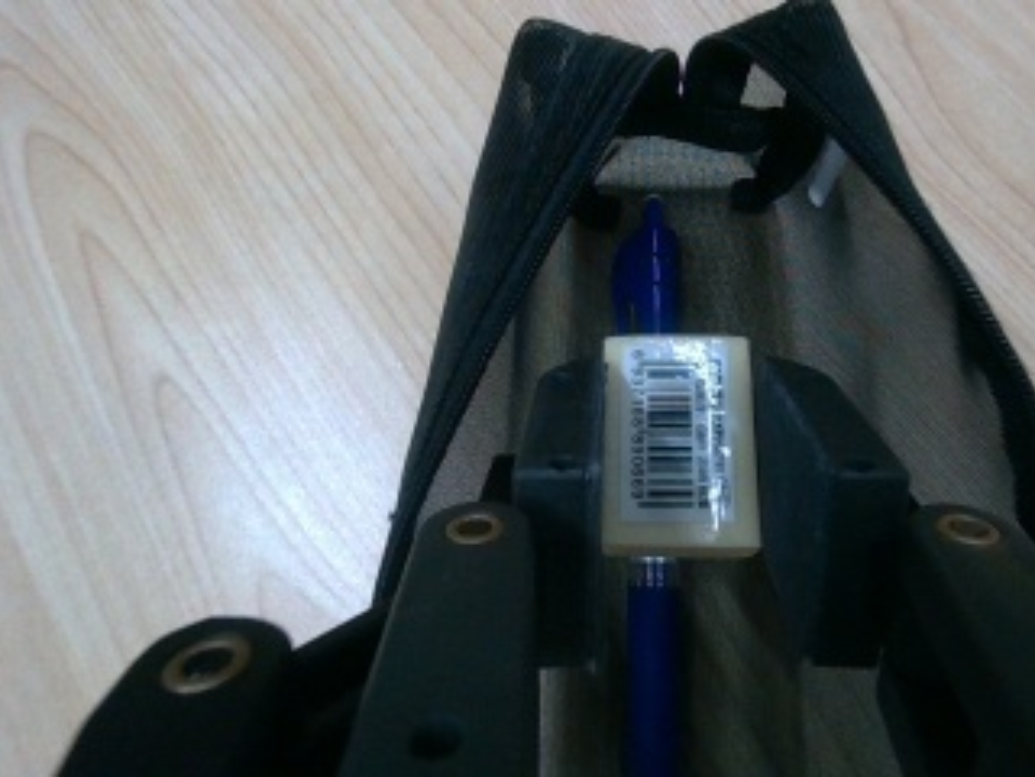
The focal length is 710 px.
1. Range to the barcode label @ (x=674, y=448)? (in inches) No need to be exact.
4 inches
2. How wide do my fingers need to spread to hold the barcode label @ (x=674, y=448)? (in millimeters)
15 millimeters
